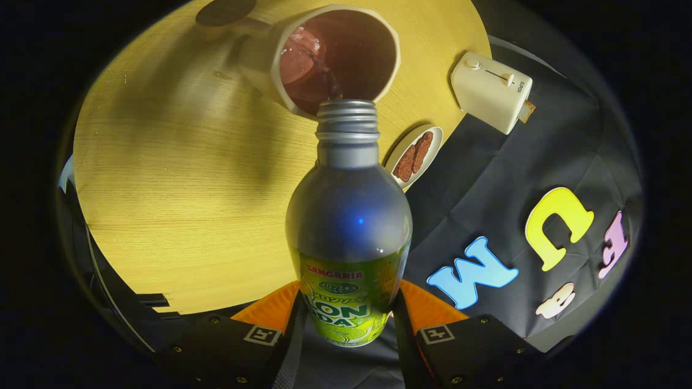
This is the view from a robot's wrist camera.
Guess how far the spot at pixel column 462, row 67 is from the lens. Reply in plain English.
Along the camera's viewing axis, the spot at pixel column 462, row 67 is 28.8 centimetres out.
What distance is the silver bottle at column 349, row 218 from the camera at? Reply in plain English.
The z-distance from the camera to the silver bottle at column 349, row 218 is 7.5 centimetres.
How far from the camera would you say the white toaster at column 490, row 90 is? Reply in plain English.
From the lens, the white toaster at column 490, row 90 is about 26.9 centimetres away.
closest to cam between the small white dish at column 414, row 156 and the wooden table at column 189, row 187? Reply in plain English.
Out of the small white dish at column 414, row 156 and the wooden table at column 189, row 187, closest to the camera is the wooden table.
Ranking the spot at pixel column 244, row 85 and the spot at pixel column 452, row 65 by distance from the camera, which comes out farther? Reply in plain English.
Of the pair the spot at pixel column 244, row 85 and the spot at pixel column 452, row 65, the one farther out is the spot at pixel column 452, row 65.
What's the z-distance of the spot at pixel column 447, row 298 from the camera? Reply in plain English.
The spot at pixel column 447, row 298 appears at a camera distance of 65.7 centimetres.
